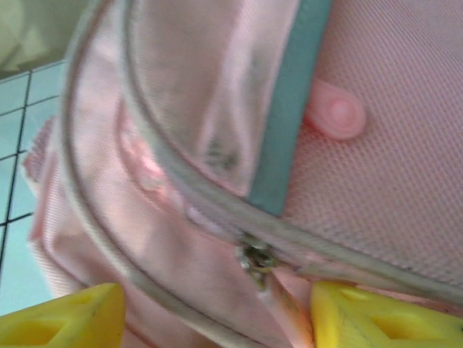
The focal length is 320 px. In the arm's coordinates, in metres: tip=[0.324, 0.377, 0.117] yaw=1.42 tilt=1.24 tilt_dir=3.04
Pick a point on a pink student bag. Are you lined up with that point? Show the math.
Pink student bag: pixel (255, 142)
Going straight down, the gripper lands at: (215, 298)
Offset right in the image ≈ 0.016 m
Offset up in the image ≈ 0.025 m
Image right, in the arm's axes = (cos(yaw), sin(yaw)) = (cos(1.42), sin(1.42)) = (0.150, 0.989)
Image up, in the arm's axes = (-sin(yaw), cos(yaw)) = (-0.989, 0.150)
Move = offset right * image right + offset up * image up = 0.016 * (0.150, 0.989) + 0.025 * (-0.989, 0.150) = (-0.022, 0.020) m
New position = tip + move = (0.324, 0.377) + (-0.022, 0.020) = (0.302, 0.397) m
Length of the move = sqrt((-0.022)^2 + 0.020^2) = 0.030 m
Lined up (within 0.02 m)? 0.030 >= 0.02, so no
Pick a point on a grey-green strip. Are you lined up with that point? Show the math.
Grey-green strip: pixel (268, 194)
Going straight down, the gripper lands at: (215, 298)
Offset right in the image ≈ 0.018 m
Offset up in the image ≈ 0.014 m
Image right, in the arm's axes = (cos(yaw), sin(yaw)) = (cos(1.42), sin(1.42)) = (0.150, 0.989)
Image up, in the arm's axes = (-sin(yaw), cos(yaw)) = (-0.989, 0.150)
Move = offset right * image right + offset up * image up = 0.018 * (0.150, 0.989) + 0.014 * (-0.989, 0.150) = (-0.011, 0.020) m
New position = tip + move = (0.324, 0.377) + (-0.011, 0.020) = (0.313, 0.397) m
Length of the move = sqrt((-0.011)^2 + 0.020^2) = 0.023 m
Lined up (within 0.02 m)? 0.023 >= 0.02, so no
